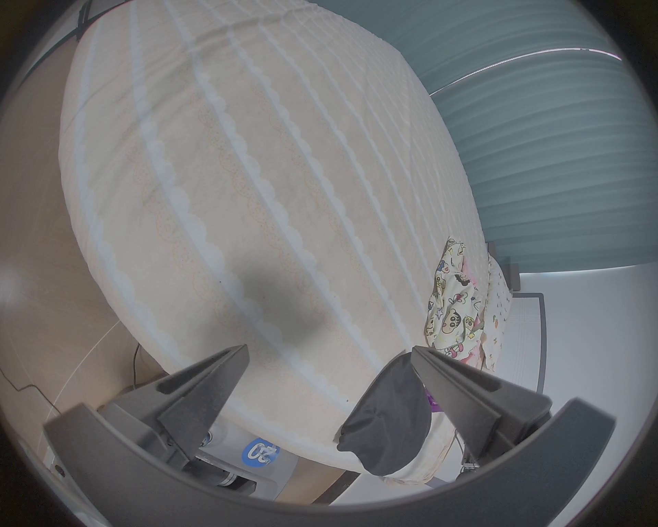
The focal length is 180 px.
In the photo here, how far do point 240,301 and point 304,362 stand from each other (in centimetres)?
9.4

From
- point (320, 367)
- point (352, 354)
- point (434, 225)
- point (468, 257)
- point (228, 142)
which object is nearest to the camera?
point (228, 142)

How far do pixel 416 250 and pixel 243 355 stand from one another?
1.121ft

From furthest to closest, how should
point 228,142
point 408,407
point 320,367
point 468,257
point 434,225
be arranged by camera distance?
1. point 468,257
2. point 434,225
3. point 408,407
4. point 320,367
5. point 228,142

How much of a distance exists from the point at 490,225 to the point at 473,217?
2.392 feet

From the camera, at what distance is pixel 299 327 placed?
0.579 ft

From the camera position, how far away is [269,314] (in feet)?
0.52

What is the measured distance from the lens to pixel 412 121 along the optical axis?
408 millimetres

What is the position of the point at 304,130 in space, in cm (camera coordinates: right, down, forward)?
(-3.0, -17.0, 19.4)

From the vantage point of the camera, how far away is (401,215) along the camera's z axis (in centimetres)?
30.6

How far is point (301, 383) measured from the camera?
0.17 m

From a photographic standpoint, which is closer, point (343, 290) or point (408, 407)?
point (343, 290)

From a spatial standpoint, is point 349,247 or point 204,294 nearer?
point 204,294

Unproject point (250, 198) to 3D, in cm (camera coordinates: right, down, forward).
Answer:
(-7.3, -6.1, 15.5)

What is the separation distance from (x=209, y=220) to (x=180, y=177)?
4.8 centimetres

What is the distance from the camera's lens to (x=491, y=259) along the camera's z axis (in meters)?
1.02

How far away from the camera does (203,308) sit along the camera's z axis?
0.12 metres

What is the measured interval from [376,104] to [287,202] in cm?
34.3

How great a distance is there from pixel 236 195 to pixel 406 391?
383mm

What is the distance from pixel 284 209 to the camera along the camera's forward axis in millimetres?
176

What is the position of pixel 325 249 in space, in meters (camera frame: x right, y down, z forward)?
(-0.002, -0.015, 0.203)

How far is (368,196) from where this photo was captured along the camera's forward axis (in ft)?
0.83

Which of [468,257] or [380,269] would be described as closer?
[380,269]
